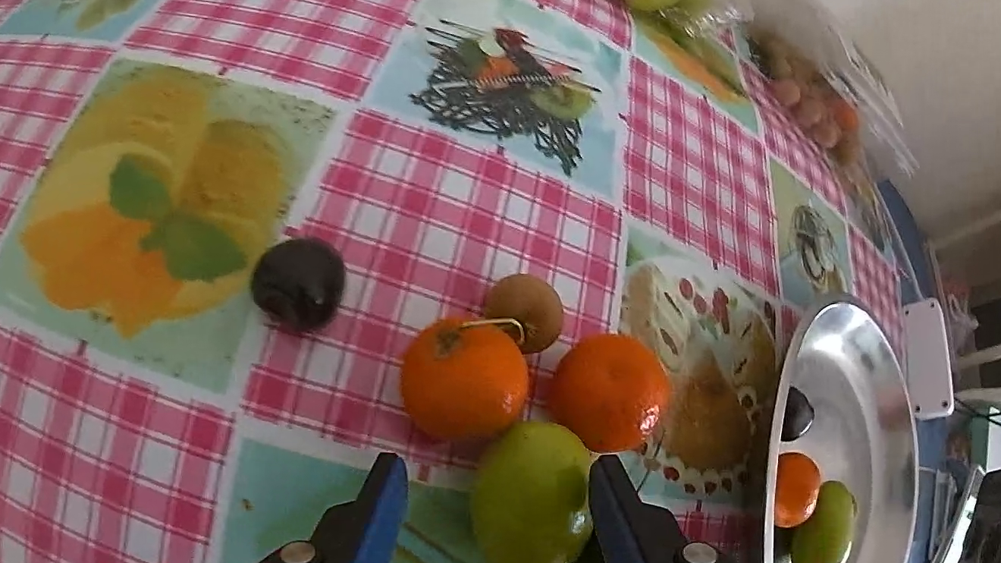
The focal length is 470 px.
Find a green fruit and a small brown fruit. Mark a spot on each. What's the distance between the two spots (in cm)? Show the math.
Green fruit: at (531, 506), depth ~ 12.2 cm
Small brown fruit: at (524, 301), depth ~ 14.7 cm
Difference in the image plane ~ 5.8 cm
Depth difference = 14.7 - 12.2 = 2.5 cm
Straight-line distance = sqrt(difference in the image plane**2 + depth difference**2) = sqrt(5.8**2 + 2.5**2) = 6.3 cm
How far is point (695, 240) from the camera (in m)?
0.22
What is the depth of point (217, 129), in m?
0.14
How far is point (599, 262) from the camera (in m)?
0.19
